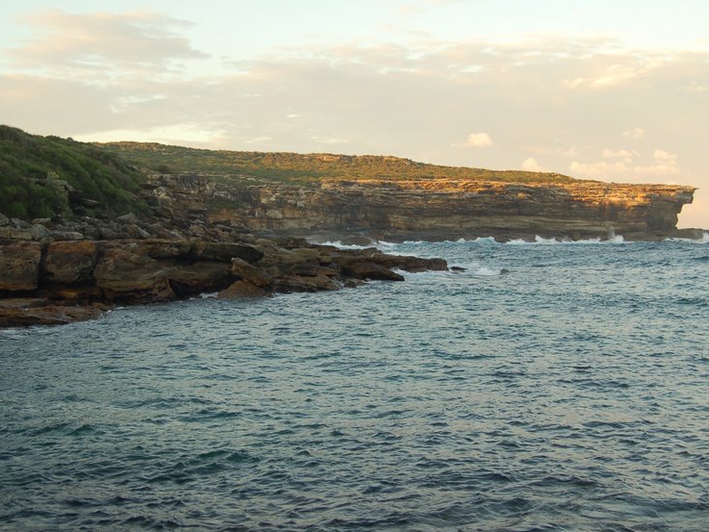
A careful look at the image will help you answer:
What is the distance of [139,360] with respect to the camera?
824 inches

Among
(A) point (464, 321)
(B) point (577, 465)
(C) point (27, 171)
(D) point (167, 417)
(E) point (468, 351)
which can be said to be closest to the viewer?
(B) point (577, 465)

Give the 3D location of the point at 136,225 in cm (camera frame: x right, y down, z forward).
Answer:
(-1392, -257, 4180)

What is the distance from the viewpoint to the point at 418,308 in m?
34.1

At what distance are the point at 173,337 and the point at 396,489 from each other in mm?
16062

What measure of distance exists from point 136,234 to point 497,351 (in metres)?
25.4

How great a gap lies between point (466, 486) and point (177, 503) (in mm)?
4669

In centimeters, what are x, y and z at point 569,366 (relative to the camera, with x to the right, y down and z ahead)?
(650, 302, 2017)

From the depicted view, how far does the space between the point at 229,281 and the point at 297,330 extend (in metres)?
12.9

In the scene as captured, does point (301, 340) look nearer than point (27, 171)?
Yes

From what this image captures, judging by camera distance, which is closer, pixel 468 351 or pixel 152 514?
pixel 152 514

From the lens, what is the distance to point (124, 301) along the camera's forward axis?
1324 inches

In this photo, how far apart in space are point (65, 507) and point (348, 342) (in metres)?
14.8

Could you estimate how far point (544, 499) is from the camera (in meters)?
10.5

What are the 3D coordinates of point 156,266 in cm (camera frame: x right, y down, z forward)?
(-1062, 0, 3519)

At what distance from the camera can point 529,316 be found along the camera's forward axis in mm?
31433

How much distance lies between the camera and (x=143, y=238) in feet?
130

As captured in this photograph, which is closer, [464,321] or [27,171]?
[464,321]

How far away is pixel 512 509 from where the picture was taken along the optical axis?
10.2 meters

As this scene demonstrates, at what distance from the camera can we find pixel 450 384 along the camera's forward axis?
1795 cm

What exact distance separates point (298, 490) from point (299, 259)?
35072 millimetres

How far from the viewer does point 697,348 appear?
22650mm

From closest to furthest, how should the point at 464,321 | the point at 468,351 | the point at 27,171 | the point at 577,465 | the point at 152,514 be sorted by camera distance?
1. the point at 152,514
2. the point at 577,465
3. the point at 468,351
4. the point at 464,321
5. the point at 27,171
